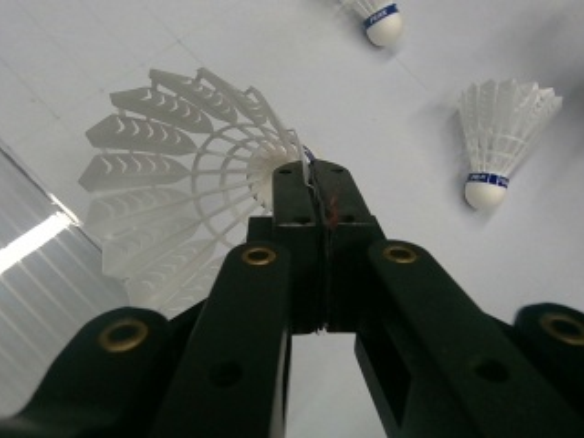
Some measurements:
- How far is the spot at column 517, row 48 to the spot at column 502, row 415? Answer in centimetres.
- 37.3 centimetres
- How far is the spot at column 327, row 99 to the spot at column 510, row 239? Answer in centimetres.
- 16.3 centimetres
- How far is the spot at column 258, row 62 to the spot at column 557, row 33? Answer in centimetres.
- 27.8 centimetres
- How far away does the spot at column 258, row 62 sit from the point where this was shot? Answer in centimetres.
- 26.8 centimetres
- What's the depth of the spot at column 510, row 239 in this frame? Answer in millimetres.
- 283 millimetres
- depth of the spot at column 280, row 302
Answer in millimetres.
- 66 millimetres
